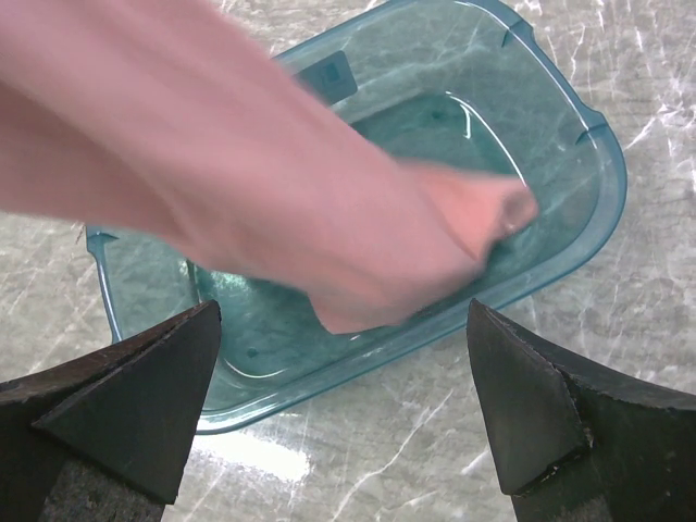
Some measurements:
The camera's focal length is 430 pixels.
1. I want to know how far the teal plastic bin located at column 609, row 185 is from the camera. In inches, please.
10.2
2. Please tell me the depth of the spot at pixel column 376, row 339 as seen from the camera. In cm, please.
34.5
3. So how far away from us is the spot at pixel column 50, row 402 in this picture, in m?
0.068
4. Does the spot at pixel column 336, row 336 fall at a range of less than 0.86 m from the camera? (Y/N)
Y
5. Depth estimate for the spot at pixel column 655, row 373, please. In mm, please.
300
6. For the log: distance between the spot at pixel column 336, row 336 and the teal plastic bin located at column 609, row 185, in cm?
22.2
